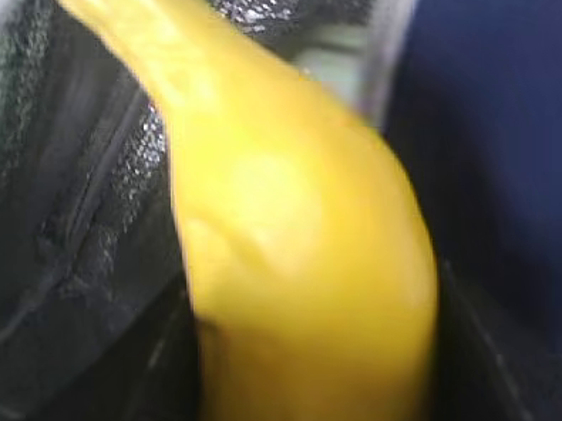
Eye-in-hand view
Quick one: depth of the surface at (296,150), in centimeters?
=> 9.0
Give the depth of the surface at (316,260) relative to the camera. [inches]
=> 3.5
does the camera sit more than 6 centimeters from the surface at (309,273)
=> Yes
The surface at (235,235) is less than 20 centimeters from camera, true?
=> Yes
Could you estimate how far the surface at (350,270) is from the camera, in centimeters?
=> 9.0
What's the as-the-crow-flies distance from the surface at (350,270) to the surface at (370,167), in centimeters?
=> 1.5
